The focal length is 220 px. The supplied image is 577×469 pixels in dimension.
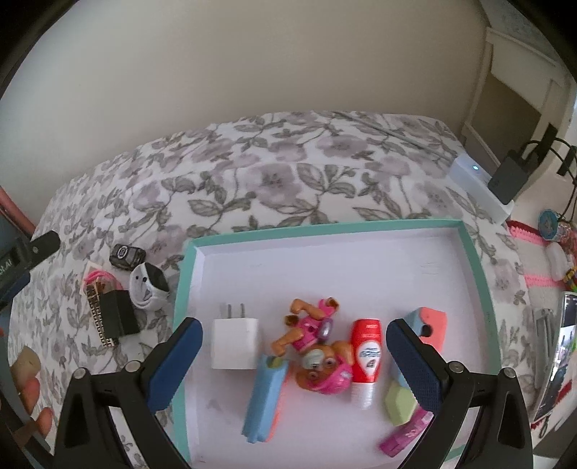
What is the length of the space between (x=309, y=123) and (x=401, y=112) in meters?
0.23

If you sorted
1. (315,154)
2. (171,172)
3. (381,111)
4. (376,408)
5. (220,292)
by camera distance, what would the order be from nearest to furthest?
(376,408), (220,292), (315,154), (171,172), (381,111)

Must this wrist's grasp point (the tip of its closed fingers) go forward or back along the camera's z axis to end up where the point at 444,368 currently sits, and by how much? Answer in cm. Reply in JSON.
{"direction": "back", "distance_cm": 6.8}

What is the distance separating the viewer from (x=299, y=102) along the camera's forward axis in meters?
0.37

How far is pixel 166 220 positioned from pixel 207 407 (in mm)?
236

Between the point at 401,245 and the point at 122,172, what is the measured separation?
54.2 cm

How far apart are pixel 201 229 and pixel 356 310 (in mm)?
194

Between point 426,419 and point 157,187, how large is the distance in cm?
43.6

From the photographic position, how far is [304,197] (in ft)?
0.84

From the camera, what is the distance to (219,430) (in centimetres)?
14.6

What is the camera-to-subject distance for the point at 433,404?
0.177 ft

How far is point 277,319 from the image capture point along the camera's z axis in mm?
192

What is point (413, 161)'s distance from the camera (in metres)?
0.27

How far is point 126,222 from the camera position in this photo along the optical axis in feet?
0.91

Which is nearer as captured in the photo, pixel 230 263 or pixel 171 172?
pixel 230 263

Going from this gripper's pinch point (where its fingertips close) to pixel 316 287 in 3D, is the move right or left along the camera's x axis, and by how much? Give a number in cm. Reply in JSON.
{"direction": "right", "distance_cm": 2.1}

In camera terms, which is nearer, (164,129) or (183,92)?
(183,92)

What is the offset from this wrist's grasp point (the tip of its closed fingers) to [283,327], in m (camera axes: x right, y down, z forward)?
(-0.009, 0.028, 0.059)

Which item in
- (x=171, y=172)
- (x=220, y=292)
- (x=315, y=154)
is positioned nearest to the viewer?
(x=220, y=292)

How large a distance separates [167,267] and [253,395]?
0.18 metres

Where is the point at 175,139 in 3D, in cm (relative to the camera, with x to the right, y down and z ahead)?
(-24.9, -24.4, 37.7)

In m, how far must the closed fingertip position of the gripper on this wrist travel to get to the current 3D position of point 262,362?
0.05

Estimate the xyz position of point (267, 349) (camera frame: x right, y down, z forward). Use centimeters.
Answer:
(-2.2, 8.2, 17.9)

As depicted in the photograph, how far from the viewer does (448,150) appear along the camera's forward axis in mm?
286

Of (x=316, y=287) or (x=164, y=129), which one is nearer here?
(x=316, y=287)

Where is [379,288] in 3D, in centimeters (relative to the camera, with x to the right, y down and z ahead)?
(8.1, 3.2, 19.5)

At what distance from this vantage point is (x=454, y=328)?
16.5 cm
